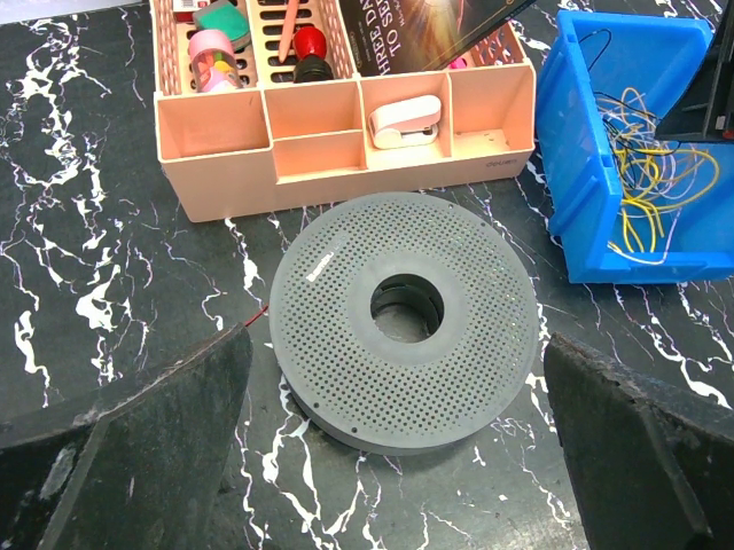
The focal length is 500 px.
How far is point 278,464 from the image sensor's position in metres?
0.376

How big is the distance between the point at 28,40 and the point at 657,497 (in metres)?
0.665

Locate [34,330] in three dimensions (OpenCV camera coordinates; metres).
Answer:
(-0.262, 0.044, 0.408)

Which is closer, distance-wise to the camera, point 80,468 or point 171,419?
point 80,468

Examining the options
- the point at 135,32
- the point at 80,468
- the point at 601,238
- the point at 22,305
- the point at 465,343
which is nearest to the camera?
the point at 80,468

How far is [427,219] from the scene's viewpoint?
0.394 m

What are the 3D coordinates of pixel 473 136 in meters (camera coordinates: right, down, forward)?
(0.112, -0.144, 0.513)

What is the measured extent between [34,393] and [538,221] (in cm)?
45.2

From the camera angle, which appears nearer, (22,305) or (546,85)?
(22,305)

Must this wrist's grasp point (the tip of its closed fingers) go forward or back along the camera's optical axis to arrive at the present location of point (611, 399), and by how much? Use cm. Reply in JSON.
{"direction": "back", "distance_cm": 5.2}

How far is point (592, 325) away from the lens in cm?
43.7

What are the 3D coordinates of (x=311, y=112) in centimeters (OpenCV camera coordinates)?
(-4.8, -14.2, 44.0)

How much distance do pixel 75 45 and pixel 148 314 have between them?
32.0 cm

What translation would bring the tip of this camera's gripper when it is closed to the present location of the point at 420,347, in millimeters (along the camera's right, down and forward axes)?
(30, 33, 202)

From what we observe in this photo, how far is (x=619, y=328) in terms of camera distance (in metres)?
0.437

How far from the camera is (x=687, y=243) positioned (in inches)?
18.36

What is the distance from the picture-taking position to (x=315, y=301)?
0.360 metres

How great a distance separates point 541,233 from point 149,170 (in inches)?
14.86

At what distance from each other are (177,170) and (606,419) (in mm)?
368

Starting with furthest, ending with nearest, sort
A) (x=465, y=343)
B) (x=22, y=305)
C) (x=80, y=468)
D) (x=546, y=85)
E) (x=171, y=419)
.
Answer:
1. (x=546, y=85)
2. (x=22, y=305)
3. (x=465, y=343)
4. (x=171, y=419)
5. (x=80, y=468)

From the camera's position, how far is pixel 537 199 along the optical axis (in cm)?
49.0

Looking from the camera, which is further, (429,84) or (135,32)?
(135,32)

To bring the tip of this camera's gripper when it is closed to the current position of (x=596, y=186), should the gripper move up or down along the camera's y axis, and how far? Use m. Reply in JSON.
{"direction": "up", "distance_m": 0.090}

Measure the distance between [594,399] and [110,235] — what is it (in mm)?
441

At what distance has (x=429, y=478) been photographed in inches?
14.82

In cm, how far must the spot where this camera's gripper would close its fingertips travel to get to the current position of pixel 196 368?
5.8

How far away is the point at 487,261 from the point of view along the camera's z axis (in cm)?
38.2
